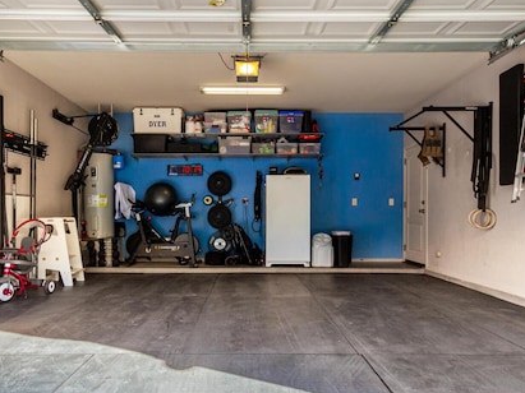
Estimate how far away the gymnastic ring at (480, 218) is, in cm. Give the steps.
Endpoints: (467, 219), (496, 219)
Physical size ≈ 36.2 cm
Apparent size = 496 - 467 = 29 px
Focal length ≈ 370 px
Depth = focal length × physical size / apparent size = 370 × 36.2 / 29 = 461.9 cm
